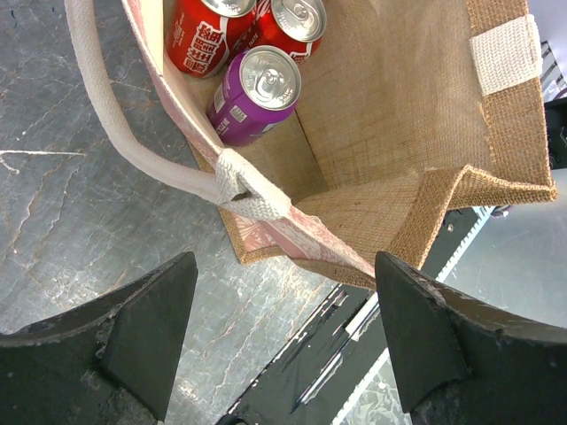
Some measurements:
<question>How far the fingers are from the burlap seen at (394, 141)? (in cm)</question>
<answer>roughly 20 centimeters</answer>
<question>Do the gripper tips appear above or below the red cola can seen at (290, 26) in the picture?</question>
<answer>below</answer>
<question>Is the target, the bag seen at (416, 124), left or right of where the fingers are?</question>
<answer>right</answer>
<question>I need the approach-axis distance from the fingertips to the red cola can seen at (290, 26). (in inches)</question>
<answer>roughly 9 inches</answer>
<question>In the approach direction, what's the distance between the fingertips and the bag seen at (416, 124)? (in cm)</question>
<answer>roughly 15 centimeters</answer>
